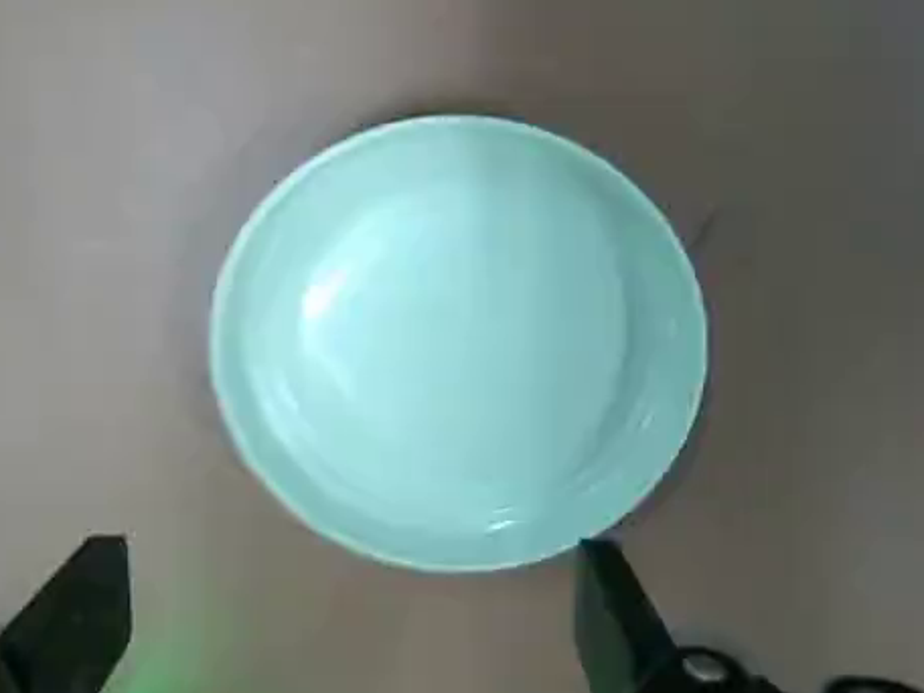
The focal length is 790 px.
Query: Looking at the picture, what's the actual width of the green IKEA plate at 460,315?
Result: 0.197 m
Query: Tell me the distance from the viewpoint to the green IKEA plate at 460,315.
Result: 0.328 m
